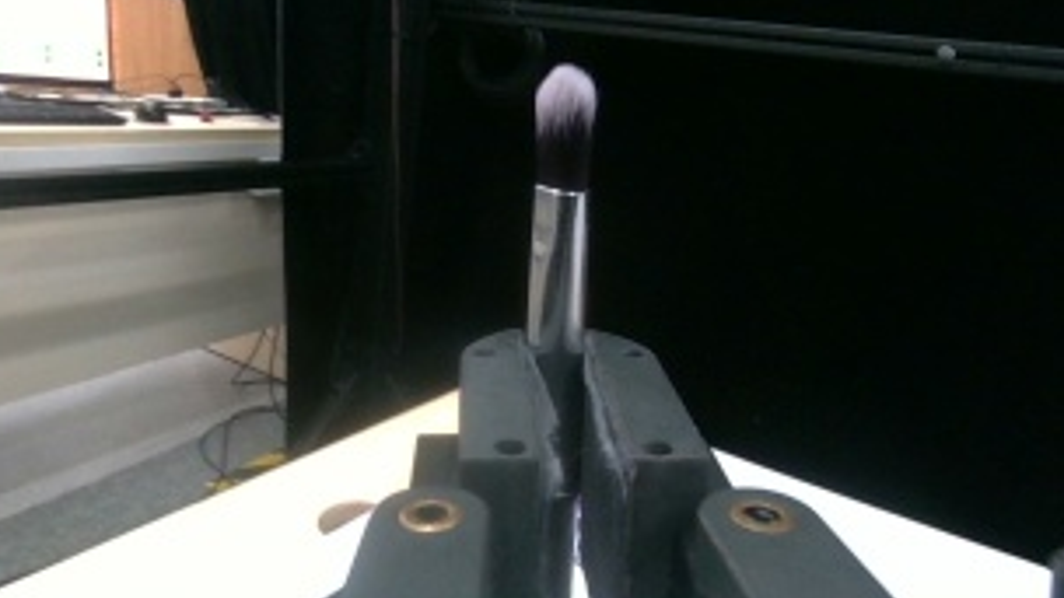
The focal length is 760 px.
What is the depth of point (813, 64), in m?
1.101
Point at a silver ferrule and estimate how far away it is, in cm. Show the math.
Position in the image: (558, 211)
Edges: (553, 352), (559, 191)
Size in pixels = sqrt((559 - 553)^2 + (352 - 191)^2) = 161 px
True size ≈ 2.1 cm
Distance from the camera = focal length * true size / size in pixels = 760 * 2.1 / 161 = 9.9 cm
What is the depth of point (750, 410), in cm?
127.5
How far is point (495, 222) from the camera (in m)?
1.493
